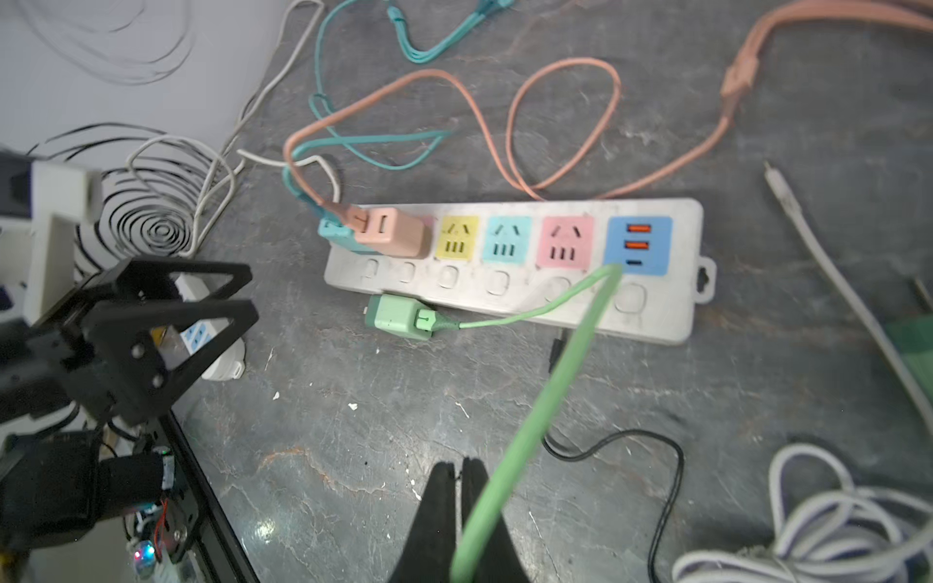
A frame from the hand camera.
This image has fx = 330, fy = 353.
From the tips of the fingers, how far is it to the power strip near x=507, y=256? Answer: approximately 0.16 m
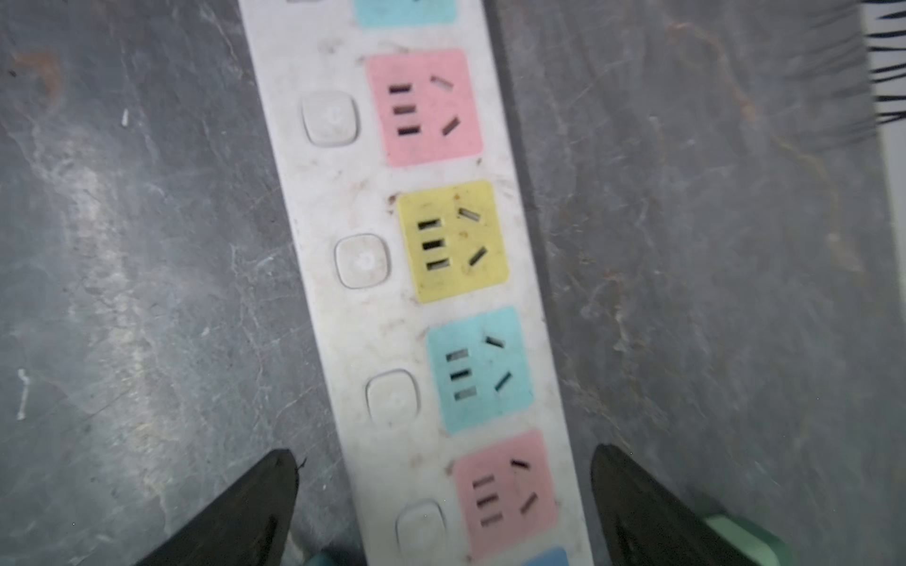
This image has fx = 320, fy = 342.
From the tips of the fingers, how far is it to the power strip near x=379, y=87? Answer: approximately 0.11 m
